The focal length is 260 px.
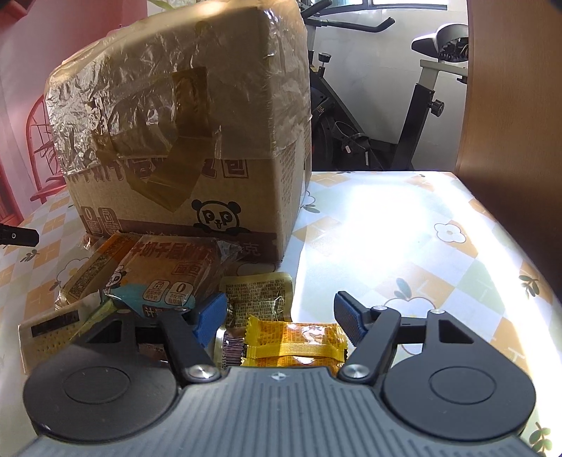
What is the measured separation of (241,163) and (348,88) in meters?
1.246

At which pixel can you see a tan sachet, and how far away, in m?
(258, 295), 0.199 m

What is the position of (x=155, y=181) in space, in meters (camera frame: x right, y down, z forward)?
(-0.076, -0.031, 0.147)

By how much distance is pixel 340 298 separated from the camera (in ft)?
0.407

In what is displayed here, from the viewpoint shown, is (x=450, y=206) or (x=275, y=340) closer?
(x=275, y=340)

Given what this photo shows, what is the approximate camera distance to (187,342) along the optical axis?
0.227 ft

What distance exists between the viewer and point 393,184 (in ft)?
1.186

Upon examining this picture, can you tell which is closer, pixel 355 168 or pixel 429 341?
pixel 429 341

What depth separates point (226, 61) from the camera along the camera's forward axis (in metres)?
0.142

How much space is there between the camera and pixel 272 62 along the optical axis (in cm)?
14.7

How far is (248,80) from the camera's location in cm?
14.8

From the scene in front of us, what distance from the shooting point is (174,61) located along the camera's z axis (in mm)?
145

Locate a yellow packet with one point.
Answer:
(295,342)

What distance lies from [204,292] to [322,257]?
0.376ft

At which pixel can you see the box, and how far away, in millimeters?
(182, 123), 173 millimeters

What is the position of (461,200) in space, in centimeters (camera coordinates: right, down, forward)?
(26.4, -4.4, 31.1)

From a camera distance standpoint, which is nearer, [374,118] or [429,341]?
[429,341]

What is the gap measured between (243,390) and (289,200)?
19.8 centimetres

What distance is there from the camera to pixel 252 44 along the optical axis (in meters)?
0.134

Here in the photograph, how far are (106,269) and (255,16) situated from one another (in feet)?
0.784

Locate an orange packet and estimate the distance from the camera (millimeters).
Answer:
(94,270), 202 millimeters
